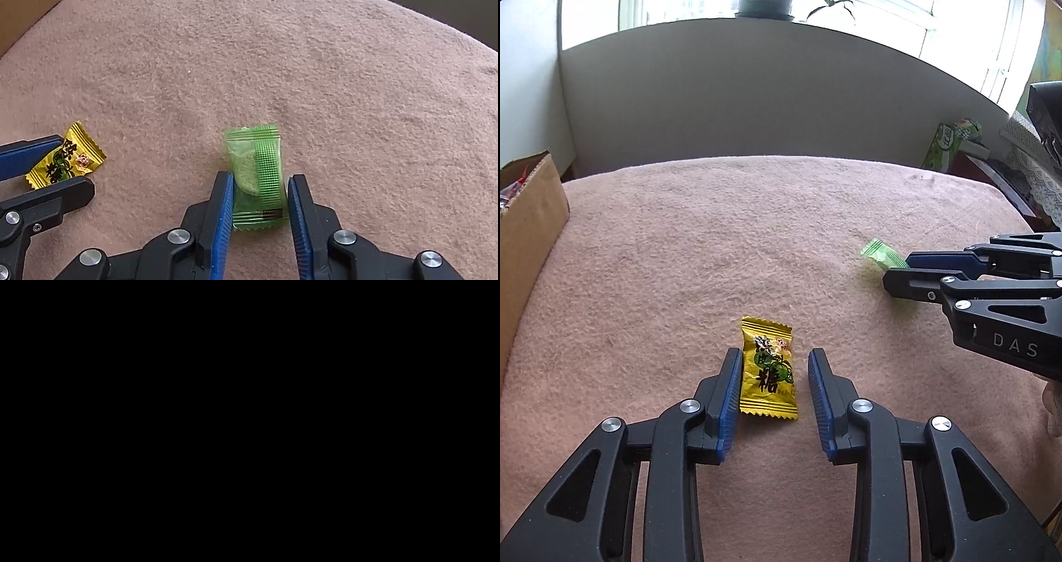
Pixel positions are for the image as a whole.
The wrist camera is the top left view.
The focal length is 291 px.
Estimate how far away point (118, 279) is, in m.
0.062
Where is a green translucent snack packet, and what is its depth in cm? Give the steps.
Position in the image: (256, 173)
Opposite edges: (251, 127), (261, 229)
Apparent span = √((261 - 251)² + (229 - 127)²) = 102 px
Real span ≈ 4.7 cm
Depth = focal length × real span / apparent span = 291 × 4.7 / 102 = 13.4 cm
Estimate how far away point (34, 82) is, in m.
0.172
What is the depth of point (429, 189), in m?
0.125
